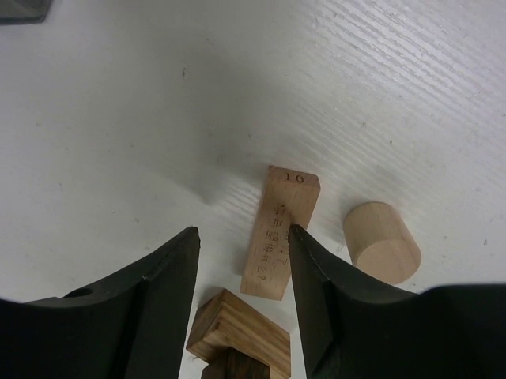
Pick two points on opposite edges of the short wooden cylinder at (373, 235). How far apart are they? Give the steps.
Real size ≈ 4.1 cm
Edge pixels: (356, 206), (401, 282)
Size in the image = √((401 - 356)² + (282 - 206)²) = 88 px
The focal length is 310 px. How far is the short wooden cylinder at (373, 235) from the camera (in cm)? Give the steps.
Distance = focal length × real size / size in the image = 310 × 4.1 / 88 = 14.4 cm
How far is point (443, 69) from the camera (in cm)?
12.5
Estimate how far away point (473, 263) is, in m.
0.171
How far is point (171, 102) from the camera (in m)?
0.140
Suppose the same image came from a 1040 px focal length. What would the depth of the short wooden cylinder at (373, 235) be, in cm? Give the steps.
Distance = focal length × real size / size in the image = 1040 × 4.1 / 88 = 48.5 cm
